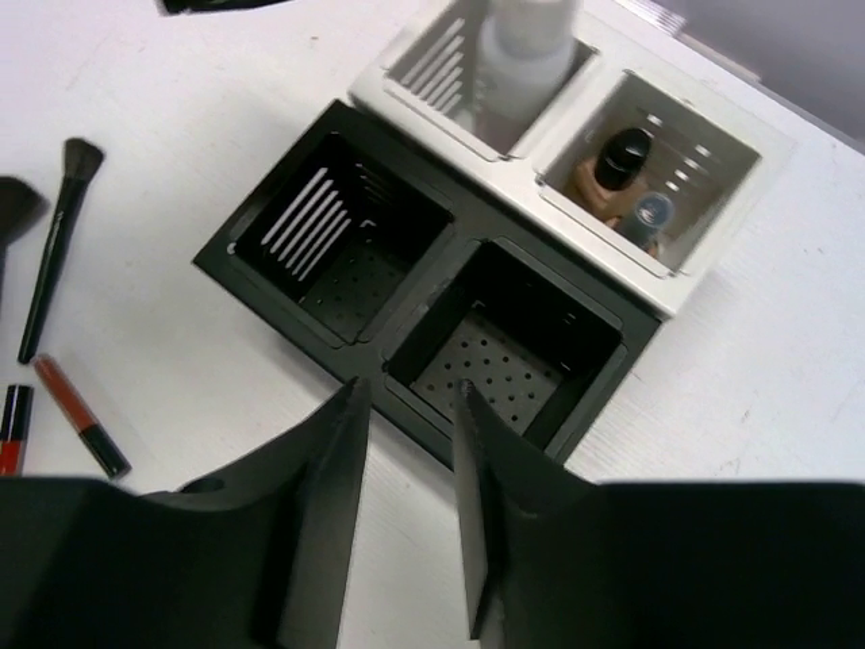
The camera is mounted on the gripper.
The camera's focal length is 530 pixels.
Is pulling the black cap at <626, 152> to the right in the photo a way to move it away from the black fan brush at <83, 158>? yes
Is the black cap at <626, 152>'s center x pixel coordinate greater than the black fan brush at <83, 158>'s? yes
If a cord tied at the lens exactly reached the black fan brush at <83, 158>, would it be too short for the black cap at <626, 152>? no
